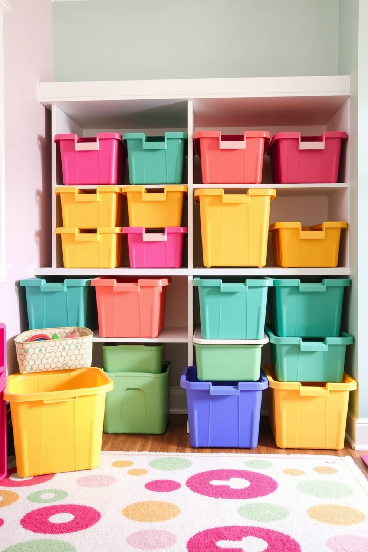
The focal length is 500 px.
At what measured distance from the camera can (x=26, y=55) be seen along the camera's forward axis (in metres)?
2.61

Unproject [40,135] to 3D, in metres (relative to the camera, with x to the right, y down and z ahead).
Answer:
(-0.80, -0.78, 2.79)

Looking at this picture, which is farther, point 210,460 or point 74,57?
point 74,57

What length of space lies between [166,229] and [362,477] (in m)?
1.50

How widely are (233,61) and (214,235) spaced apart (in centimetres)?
116

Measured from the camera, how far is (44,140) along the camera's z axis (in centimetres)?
287

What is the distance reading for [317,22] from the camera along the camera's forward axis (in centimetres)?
295

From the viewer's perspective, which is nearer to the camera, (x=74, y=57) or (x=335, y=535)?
(x=335, y=535)

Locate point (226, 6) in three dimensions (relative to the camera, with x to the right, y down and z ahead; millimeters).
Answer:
(254, -1612, 2998)

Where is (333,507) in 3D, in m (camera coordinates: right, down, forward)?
(0.56, 0.87, 1.89)

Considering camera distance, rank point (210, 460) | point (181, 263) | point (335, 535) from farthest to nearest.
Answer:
point (181, 263) > point (210, 460) > point (335, 535)

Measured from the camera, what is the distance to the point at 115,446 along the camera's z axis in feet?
8.36

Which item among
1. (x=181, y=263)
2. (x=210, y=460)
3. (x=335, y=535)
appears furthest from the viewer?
(x=181, y=263)

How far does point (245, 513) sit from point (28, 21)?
2571 millimetres

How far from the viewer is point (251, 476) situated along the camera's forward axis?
216 centimetres

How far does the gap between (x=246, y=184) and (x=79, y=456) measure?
1.57 m

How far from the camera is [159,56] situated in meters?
3.03

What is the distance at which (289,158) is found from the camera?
8.79 feet

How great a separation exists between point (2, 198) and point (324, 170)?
5.35ft

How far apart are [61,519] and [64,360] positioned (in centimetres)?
81

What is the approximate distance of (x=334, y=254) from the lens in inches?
104

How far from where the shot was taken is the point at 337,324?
2.61 meters

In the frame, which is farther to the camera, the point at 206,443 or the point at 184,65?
the point at 184,65
